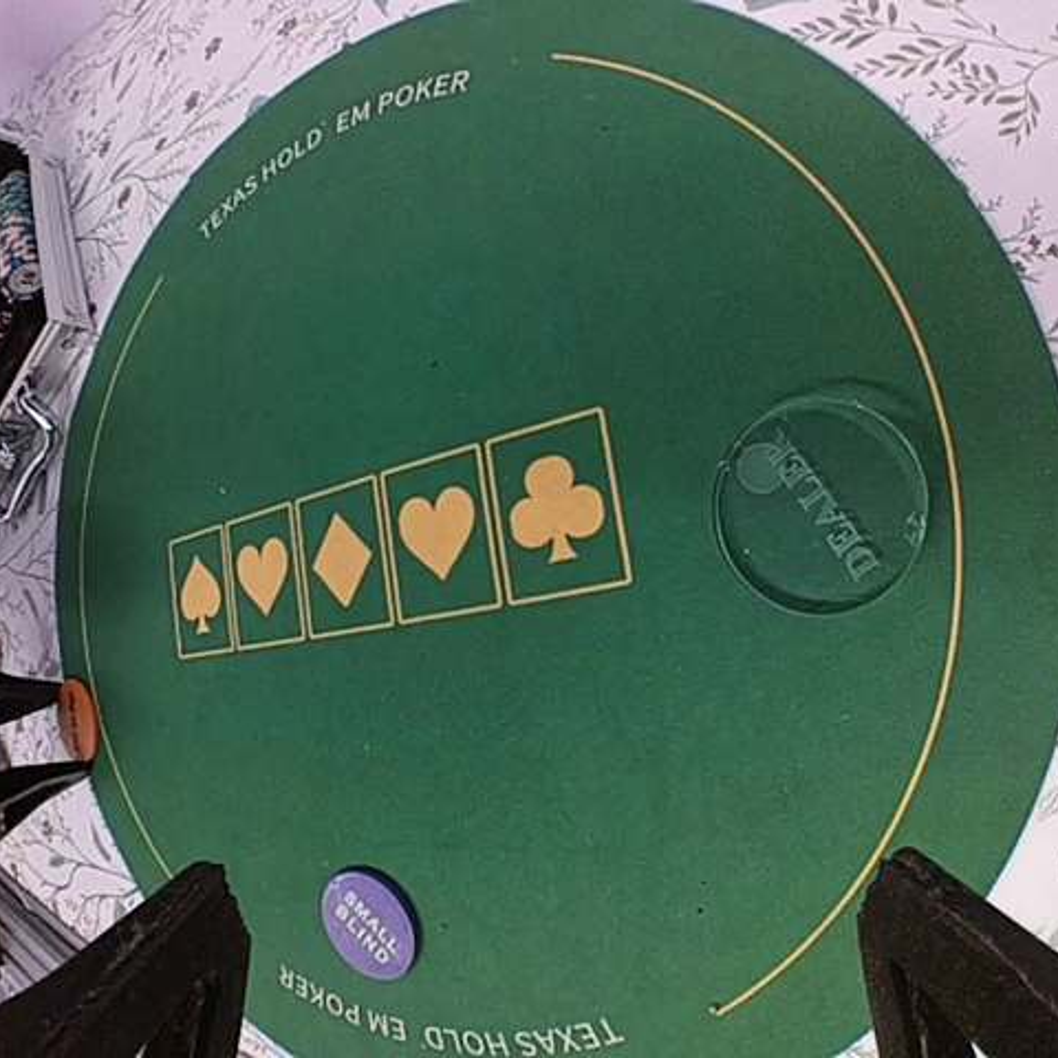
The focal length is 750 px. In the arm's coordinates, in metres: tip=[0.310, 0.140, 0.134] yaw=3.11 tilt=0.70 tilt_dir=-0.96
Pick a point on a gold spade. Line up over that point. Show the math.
Gold spade: pixel (199, 600)
Spot straight below the gripper: (749, 744)
Error right in the picture ≈ -0.239 m
Error up in the picture ≈ 0.045 m
Picture right, in the arm's axes = (cos(yaw), sin(yaw)) = (cos(3.11), sin(3.11)) = (-1.000, 0.032)
Picture up, in the arm's axes = (-sin(yaw), cos(yaw)) = (-0.032, -1.000)
Move = error right × picture right + error up × picture up = -0.239 × (-1.000, 0.032) + 0.045 × (-0.032, -1.000) = (0.238, -0.053) m
New position = tip + move = (0.310, 0.140) + (0.238, -0.053) = (0.548, 0.087) m
Length of the move = √(0.238² + (-0.053)²) = 0.244 m
Already lined up (within 0.02 m)? 0.244 ≥ 0.02, so no
